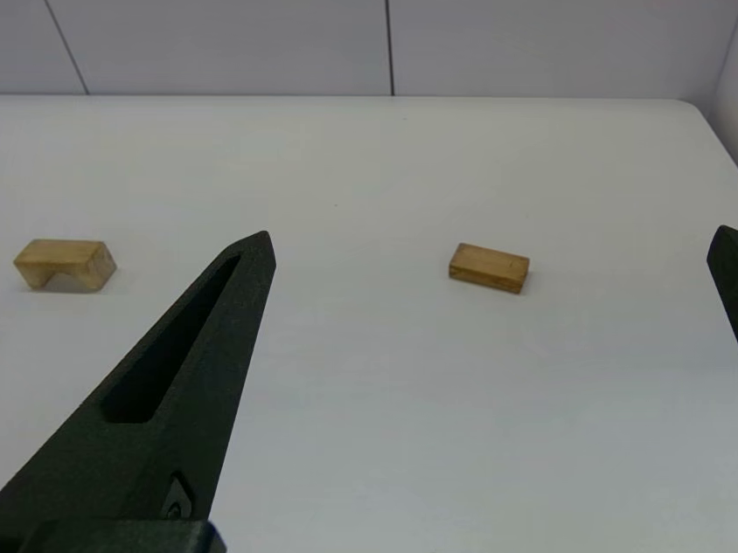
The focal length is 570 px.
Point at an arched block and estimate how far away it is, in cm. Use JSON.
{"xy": [65, 264], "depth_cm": 42.2}
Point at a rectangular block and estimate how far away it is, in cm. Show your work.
Pixel: (489, 268)
Opposite edges: (451, 258), (526, 277)
Apparent size = sqrt((526 - 451)^2 + (277 - 258)^2) = 77 px
True size ≈ 6.0 cm
Distance from the camera = focal length * true size / apparent size = 570 * 6.0 / 77 = 44.4 cm
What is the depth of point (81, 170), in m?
0.58
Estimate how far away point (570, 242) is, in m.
0.47
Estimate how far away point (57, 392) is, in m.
0.36
